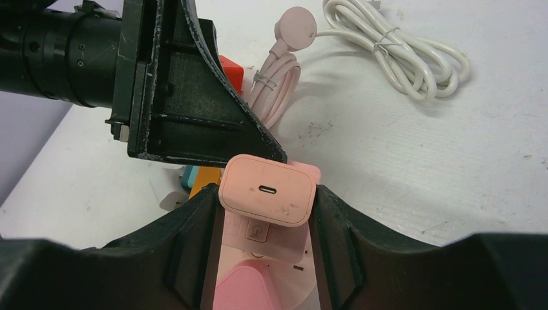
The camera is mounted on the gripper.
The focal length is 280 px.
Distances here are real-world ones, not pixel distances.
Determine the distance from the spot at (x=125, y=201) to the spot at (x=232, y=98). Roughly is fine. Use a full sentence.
Measured point to point, the spot at (x=125, y=201) and the spot at (x=232, y=98) are 31 cm apart.
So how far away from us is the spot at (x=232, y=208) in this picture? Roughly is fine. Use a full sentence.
Along the camera's viewing axis, the spot at (x=232, y=208) is 12 cm out.
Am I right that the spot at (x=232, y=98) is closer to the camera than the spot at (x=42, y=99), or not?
Yes
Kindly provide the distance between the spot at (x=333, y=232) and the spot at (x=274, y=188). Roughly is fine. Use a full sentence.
The direct distance between the spot at (x=333, y=232) and the spot at (x=274, y=188) works out to 4 cm.
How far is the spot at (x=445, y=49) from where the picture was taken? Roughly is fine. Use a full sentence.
The estimated depth of the spot at (x=445, y=49) from the camera is 24 cm.
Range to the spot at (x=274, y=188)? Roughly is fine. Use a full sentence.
Seen from the camera, the spot at (x=274, y=188) lies at a depth of 13 cm.
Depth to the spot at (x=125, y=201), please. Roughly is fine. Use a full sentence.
The distance from the camera to the spot at (x=125, y=201) comes out to 39 cm.
